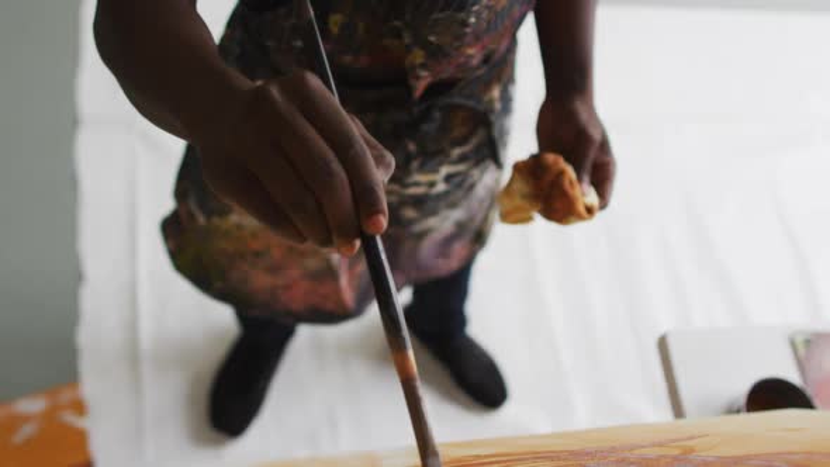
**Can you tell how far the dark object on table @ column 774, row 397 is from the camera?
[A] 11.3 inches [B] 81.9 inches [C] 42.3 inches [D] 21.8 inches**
[C] 42.3 inches

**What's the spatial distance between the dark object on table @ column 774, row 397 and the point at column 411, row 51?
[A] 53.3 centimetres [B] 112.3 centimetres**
[A] 53.3 centimetres

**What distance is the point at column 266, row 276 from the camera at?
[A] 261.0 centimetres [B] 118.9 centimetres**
[B] 118.9 centimetres

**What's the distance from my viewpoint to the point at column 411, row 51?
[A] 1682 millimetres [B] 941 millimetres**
[B] 941 millimetres

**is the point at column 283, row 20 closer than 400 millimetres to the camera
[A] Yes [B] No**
[B] No

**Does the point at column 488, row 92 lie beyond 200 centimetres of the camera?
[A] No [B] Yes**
[A] No

